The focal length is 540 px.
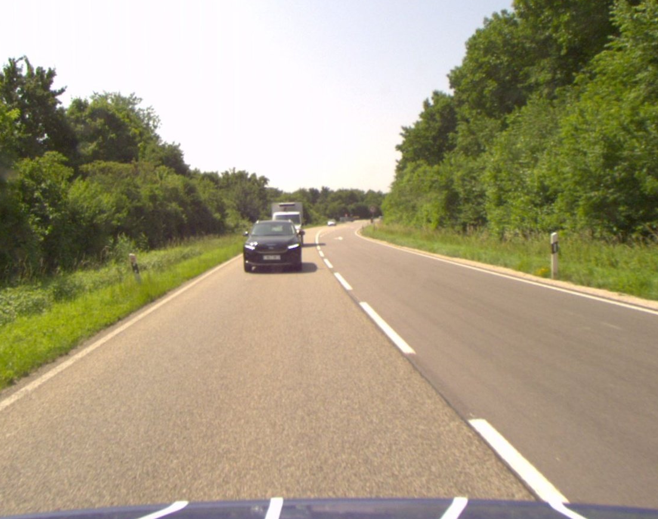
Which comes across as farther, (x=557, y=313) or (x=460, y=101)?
(x=460, y=101)

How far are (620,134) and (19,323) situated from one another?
16.3 metres

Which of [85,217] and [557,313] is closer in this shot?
[557,313]

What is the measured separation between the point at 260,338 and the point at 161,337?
5.08 ft

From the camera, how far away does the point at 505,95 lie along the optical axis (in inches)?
1848

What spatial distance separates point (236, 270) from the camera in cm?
1905

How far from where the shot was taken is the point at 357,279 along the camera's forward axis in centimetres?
1560

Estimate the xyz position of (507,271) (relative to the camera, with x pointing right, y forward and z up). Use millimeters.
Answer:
(5161, 16758, -319)

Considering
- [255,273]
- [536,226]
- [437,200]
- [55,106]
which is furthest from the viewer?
[437,200]

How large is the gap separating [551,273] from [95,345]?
10.4m

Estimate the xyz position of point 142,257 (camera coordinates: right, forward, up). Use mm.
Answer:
(-8083, 22512, 97)

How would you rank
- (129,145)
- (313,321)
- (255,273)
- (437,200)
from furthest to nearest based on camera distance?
(129,145), (437,200), (255,273), (313,321)

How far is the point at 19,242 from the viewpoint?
619 inches

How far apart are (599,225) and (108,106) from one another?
4285 cm

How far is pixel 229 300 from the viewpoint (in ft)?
39.2

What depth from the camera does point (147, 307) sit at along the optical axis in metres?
10.9

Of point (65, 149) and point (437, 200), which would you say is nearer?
point (65, 149)

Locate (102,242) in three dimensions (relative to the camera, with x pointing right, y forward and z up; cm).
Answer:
(-907, 2072, 67)

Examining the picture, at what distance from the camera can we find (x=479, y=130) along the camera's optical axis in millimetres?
38775

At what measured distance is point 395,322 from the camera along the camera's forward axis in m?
9.05

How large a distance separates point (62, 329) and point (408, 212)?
165ft

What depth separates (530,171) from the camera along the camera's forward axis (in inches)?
1016

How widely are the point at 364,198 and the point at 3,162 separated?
136ft
